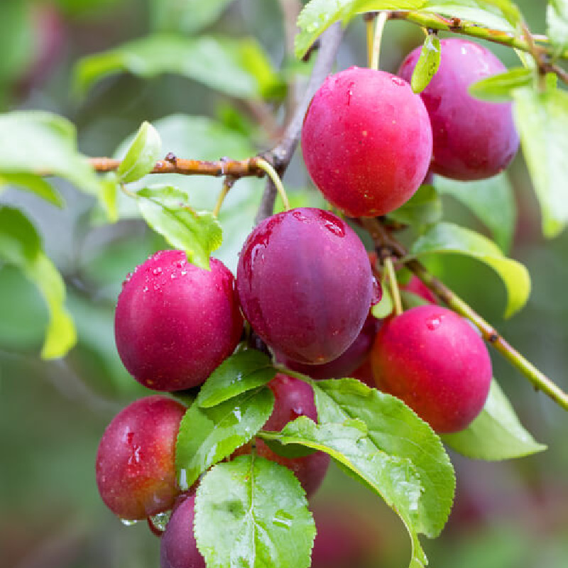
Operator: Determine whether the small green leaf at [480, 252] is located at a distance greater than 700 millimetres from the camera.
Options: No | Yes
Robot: No
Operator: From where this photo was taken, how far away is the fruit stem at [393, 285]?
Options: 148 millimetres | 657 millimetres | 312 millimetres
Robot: 312 millimetres
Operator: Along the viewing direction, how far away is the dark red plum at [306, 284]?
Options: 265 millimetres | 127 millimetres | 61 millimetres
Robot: 265 millimetres
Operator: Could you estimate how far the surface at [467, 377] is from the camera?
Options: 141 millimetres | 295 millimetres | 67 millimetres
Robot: 295 millimetres
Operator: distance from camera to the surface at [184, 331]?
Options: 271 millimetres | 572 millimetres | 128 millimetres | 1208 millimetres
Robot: 271 millimetres
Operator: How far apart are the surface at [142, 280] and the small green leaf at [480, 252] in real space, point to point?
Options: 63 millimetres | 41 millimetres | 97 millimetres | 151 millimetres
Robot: 97 millimetres
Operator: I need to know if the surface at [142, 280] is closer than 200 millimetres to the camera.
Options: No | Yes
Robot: No
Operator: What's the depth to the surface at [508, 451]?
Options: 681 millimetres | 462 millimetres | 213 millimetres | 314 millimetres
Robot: 314 millimetres
